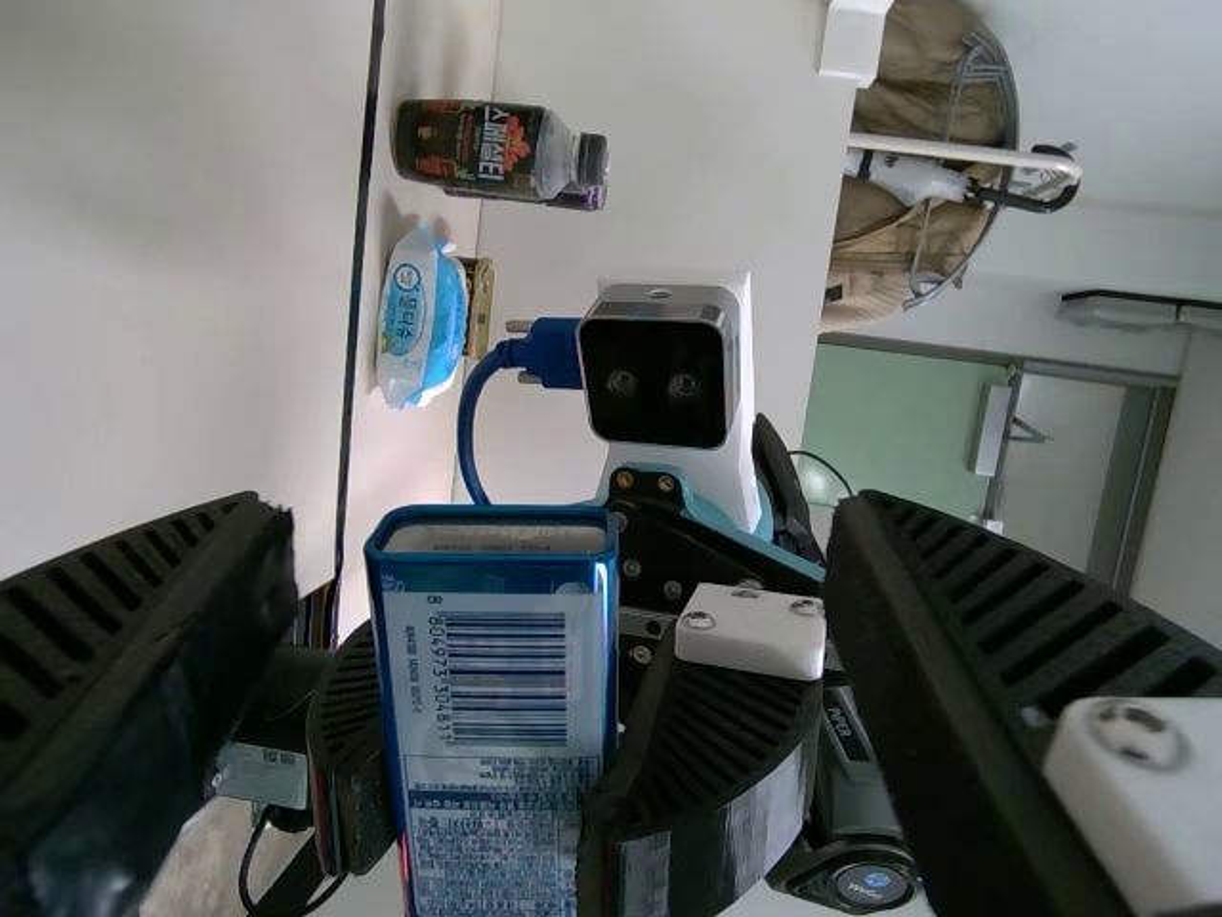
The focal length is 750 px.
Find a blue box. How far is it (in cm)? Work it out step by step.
Location: (499, 709)
Opposite edges: (384, 711), (613, 711)
Size in the image = 613 − 384 = 229 px
Real size ≈ 3.7 cm
Distance = focal length × real size / size in the image = 750 × 3.7 / 229 = 12.1 cm
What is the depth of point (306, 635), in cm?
55.9
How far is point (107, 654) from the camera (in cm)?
7.7
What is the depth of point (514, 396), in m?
0.860
